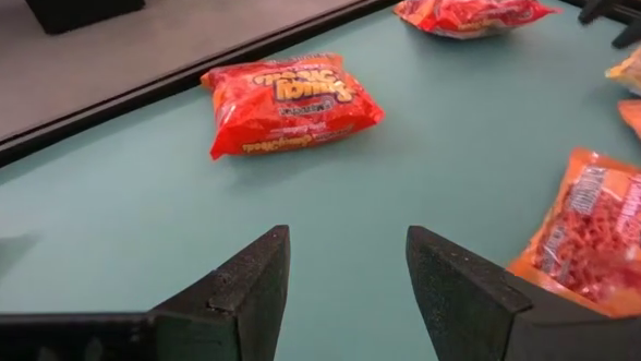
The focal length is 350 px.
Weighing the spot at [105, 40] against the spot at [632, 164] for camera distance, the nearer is the spot at [632, 164].
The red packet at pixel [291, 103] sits 30.3 cm from the camera.
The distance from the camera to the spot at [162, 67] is 200.6 cm.
